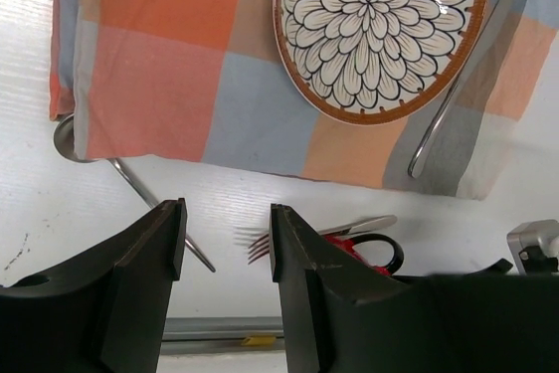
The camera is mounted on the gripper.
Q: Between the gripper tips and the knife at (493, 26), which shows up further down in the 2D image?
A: the gripper tips
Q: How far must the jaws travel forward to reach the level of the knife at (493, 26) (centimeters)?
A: 28.2 centimetres
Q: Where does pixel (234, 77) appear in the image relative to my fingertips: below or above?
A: above
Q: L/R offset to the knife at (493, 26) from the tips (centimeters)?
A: 26.2 centimetres to the right
